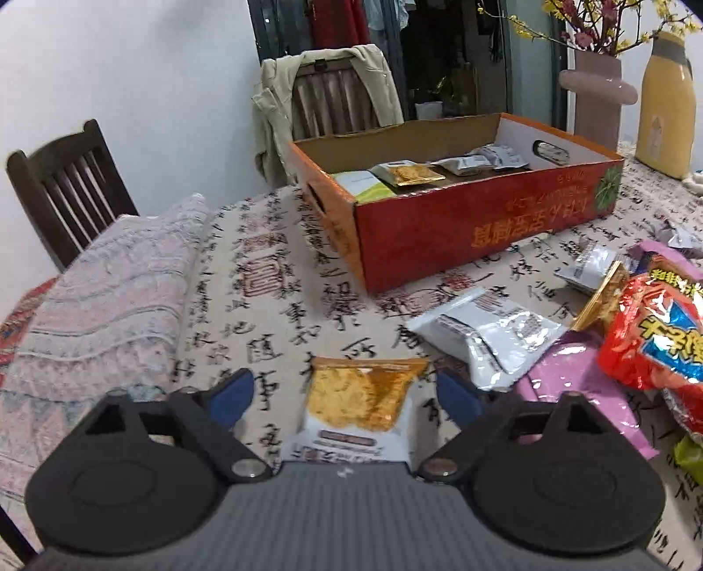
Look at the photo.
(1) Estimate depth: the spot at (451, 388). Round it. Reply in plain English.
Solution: About 12 centimeters from the camera.
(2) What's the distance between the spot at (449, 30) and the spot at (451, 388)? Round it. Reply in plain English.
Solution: I'd say 410 centimeters.
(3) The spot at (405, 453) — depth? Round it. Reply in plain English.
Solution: Roughly 13 centimeters.
